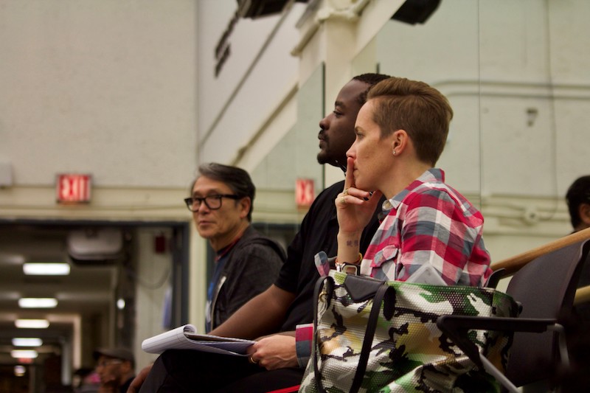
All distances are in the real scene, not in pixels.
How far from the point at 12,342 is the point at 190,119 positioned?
20275 mm

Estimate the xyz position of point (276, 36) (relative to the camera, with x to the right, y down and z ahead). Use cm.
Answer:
(-11, -97, 972)

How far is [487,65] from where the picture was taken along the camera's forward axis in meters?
5.12

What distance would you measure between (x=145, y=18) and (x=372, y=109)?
10.7m

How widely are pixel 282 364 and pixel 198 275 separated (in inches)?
384

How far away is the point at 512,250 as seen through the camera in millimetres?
5645

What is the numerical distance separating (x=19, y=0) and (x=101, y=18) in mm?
698

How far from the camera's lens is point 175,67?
1377 centimetres

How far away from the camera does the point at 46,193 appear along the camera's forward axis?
12930 mm

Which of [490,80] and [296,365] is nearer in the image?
[296,365]

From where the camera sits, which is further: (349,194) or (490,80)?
(490,80)

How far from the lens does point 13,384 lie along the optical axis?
125 feet

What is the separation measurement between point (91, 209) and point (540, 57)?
7.71 meters

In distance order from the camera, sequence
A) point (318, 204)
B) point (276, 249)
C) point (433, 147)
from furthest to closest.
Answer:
point (276, 249), point (318, 204), point (433, 147)

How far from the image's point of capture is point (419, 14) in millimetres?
5510

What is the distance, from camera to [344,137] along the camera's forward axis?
4.13m

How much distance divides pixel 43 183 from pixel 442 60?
8.05 metres

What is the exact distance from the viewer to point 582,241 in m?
2.74

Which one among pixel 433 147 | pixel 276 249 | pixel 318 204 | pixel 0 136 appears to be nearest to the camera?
pixel 433 147

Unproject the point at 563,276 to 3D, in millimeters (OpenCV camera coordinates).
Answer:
(468, 140, 2794)

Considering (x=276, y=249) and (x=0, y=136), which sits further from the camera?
(x=0, y=136)

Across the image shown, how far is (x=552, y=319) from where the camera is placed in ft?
7.98

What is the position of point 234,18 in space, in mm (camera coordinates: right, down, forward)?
(-433, -1281, 11560)
